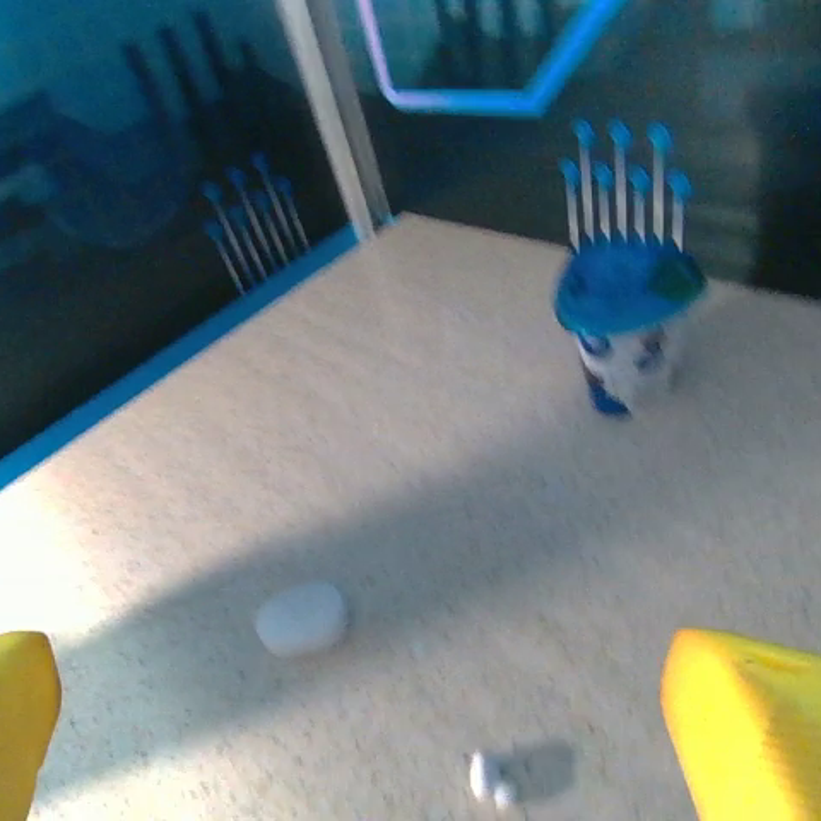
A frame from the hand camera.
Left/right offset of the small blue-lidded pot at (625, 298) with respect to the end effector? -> 18.2 cm right
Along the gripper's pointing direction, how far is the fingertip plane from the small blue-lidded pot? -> 36.7 cm
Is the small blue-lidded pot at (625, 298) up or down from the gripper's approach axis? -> down
